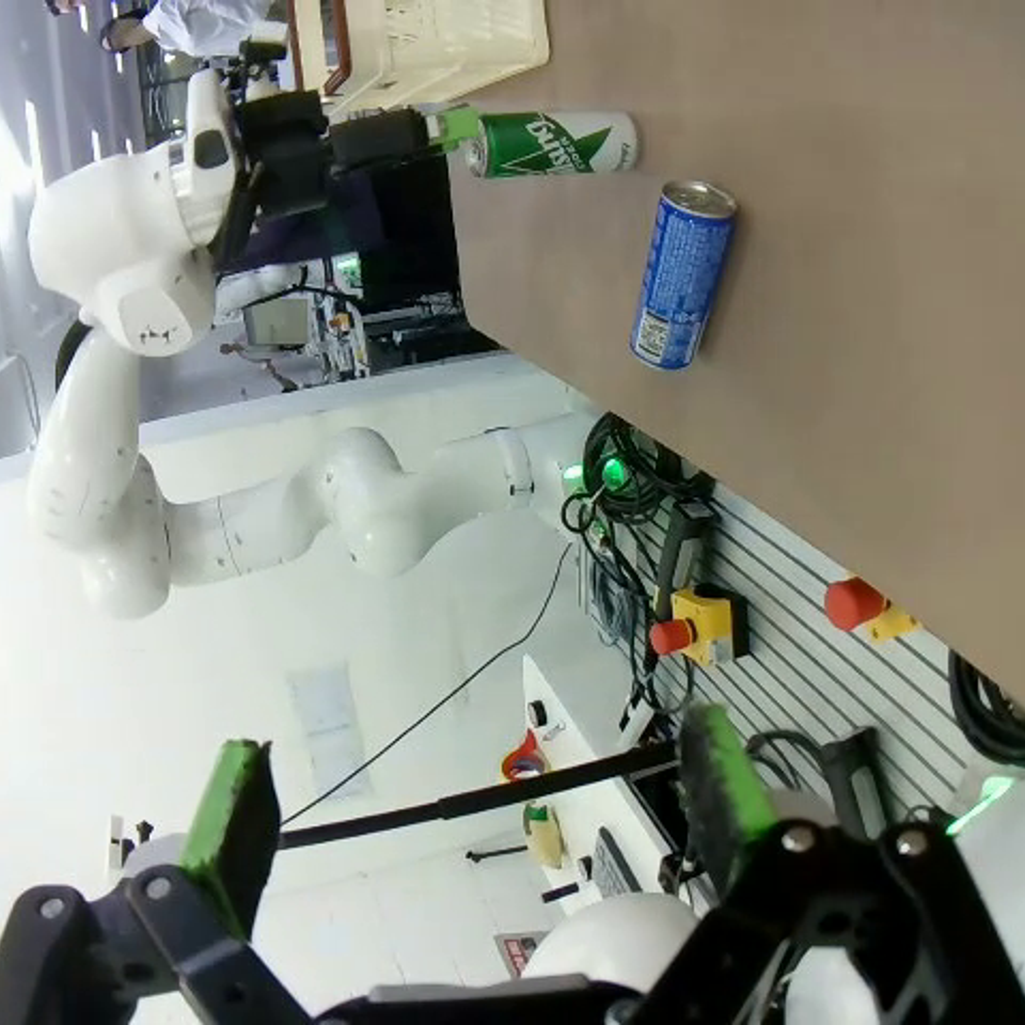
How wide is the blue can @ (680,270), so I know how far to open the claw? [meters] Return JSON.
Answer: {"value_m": 0.05}
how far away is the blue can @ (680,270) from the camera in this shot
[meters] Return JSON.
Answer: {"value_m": 0.49}
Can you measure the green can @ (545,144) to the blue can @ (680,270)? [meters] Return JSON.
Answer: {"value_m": 0.15}
